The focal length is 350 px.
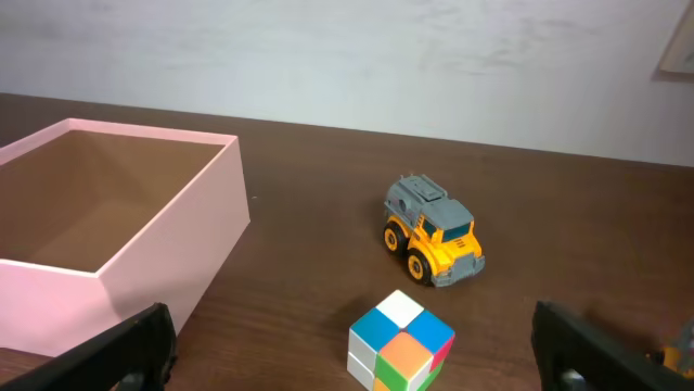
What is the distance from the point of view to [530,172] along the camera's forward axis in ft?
1.722

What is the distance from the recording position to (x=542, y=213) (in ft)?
1.426

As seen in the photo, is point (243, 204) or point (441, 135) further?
point (441, 135)

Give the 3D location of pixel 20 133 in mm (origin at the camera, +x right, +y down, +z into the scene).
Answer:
(-518, -98, 558)

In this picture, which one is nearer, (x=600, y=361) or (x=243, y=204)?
(x=600, y=361)

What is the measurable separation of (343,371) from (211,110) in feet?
1.810

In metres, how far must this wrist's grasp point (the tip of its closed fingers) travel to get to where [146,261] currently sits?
0.181

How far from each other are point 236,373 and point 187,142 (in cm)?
22.3

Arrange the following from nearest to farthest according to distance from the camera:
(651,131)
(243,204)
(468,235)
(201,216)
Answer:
(201,216) → (468,235) → (243,204) → (651,131)

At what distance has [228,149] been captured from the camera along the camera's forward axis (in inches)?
12.91

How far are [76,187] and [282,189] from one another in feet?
0.730

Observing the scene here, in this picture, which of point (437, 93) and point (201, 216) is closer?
point (201, 216)

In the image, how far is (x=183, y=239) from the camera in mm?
266

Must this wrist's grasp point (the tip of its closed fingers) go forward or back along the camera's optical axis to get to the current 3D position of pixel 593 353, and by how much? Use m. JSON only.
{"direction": "back", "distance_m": 0.024}

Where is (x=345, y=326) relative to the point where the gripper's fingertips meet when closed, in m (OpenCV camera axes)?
(0.001, 0.073, 0.192)

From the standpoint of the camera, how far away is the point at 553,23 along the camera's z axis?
505 mm

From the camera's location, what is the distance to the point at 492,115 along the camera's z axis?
1.927ft

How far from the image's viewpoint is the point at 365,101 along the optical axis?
23.93 inches

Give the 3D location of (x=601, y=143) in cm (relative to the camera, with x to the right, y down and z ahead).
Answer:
(43.0, -8.4, 58.3)

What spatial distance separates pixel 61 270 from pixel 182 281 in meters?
0.092

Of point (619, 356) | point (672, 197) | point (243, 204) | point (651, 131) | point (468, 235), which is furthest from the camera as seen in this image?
point (651, 131)

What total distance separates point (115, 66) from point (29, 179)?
1.324 feet

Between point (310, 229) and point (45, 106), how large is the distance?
0.622 meters

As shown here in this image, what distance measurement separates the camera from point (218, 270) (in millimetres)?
332

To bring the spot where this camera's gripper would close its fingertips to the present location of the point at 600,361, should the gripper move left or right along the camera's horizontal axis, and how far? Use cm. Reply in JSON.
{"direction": "right", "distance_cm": 5.1}

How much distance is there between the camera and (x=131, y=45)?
0.615 metres

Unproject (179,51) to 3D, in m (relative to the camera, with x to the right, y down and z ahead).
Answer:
(-0.286, -0.248, 0.609)
